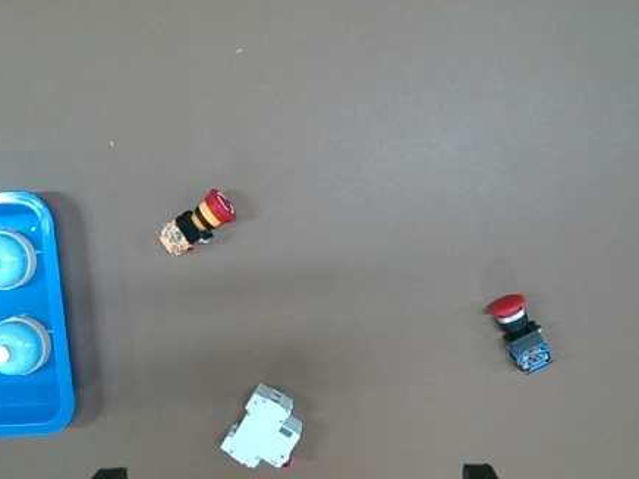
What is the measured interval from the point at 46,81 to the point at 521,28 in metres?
0.494

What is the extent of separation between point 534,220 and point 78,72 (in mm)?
501

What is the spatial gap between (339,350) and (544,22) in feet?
1.303

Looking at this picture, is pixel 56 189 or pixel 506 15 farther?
pixel 56 189

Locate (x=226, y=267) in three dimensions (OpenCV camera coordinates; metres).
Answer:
(-0.100, 0.030, 0.612)

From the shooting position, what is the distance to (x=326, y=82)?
59.1cm

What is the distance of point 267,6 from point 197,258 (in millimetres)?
271

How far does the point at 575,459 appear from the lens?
0.601 m

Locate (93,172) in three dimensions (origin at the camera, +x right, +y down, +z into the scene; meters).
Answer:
(-0.242, -0.071, 0.615)

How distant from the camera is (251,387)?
0.620m

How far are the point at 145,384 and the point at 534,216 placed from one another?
459 millimetres

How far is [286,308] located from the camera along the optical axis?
0.611m

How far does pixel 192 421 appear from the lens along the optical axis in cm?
62.8

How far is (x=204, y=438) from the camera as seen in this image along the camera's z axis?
2.061 feet

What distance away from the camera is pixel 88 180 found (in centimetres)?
61.6

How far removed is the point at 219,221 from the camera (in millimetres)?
583

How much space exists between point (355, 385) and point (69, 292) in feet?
1.085

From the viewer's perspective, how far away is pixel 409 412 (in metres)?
0.610

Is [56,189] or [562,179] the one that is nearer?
[562,179]

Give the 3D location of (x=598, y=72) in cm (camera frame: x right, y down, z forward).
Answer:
(28.2, -16.8, 57.2)
